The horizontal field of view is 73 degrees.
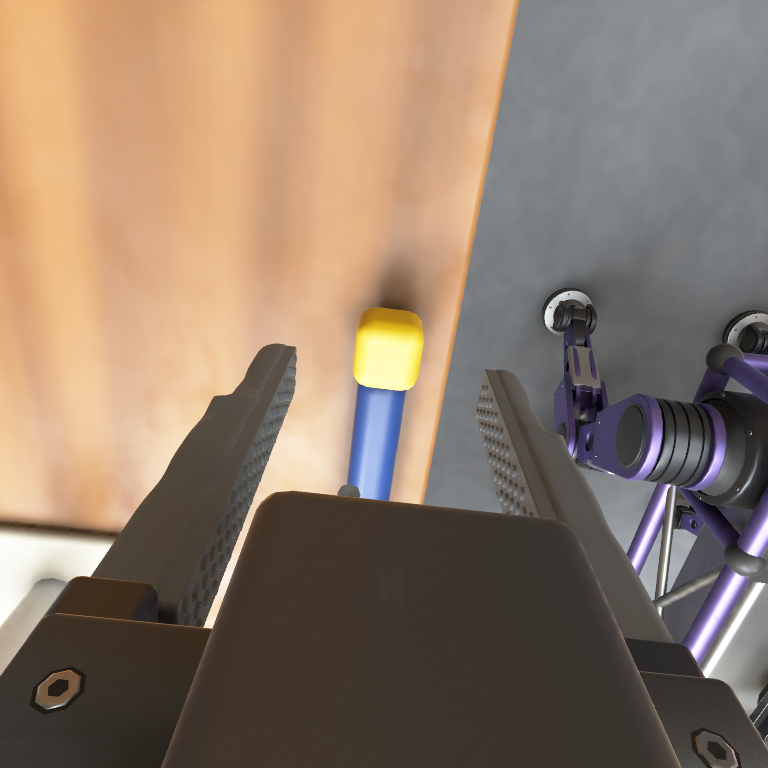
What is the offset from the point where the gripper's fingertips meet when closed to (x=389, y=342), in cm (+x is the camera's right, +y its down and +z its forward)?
(0.1, -1.3, 0.9)

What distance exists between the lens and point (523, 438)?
12.9 centimetres

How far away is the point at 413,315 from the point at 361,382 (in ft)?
0.102

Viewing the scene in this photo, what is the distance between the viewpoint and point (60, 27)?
166mm

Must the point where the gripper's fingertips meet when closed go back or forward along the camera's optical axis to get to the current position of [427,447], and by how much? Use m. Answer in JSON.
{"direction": "forward", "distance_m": 0.065}

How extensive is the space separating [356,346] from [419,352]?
0.87 inches

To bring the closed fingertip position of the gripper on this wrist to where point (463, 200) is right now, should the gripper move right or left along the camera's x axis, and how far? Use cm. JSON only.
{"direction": "right", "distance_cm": 2.7}

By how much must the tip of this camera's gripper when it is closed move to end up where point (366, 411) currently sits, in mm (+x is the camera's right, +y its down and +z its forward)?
(-8, 12, 38)

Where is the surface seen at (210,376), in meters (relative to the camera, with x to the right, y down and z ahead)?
(-0.073, -0.003, 0.220)

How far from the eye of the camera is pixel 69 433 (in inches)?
9.21

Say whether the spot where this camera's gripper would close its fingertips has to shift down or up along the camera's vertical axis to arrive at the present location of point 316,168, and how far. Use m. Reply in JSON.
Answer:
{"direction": "up", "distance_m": 0.075}

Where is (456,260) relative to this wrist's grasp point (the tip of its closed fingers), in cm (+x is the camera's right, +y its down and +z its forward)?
(2.6, -4.5, 2.8)

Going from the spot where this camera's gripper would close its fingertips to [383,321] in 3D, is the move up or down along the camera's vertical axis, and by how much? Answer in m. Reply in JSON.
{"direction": "up", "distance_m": 0.020}

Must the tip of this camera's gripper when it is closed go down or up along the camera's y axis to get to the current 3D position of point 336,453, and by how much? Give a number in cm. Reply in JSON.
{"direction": "down", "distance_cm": 3.3}

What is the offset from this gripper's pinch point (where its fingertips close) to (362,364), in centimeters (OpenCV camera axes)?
(-0.9, -0.6, 1.4)

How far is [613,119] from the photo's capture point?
838 mm

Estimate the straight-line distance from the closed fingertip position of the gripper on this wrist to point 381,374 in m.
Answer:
0.015

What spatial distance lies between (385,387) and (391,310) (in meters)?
0.028

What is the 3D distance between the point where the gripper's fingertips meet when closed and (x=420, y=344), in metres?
0.021

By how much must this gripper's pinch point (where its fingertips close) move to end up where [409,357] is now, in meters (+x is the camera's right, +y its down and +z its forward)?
(0.007, -0.008, 0.012)
